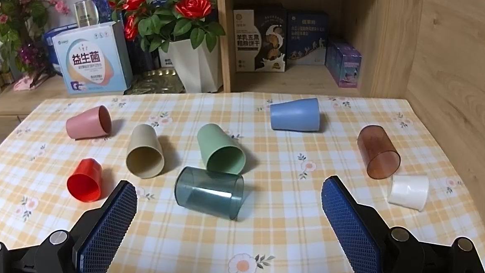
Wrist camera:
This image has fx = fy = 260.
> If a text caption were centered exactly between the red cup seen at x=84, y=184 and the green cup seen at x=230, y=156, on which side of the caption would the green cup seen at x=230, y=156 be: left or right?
right
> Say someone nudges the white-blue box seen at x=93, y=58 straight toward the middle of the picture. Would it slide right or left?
right
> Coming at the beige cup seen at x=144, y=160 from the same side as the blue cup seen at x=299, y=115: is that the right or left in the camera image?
right
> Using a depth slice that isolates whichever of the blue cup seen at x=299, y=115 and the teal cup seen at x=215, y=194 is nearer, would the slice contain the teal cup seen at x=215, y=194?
yes
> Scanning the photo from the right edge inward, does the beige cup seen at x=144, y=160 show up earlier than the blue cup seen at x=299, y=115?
no
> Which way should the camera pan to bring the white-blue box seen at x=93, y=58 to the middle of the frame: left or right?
left
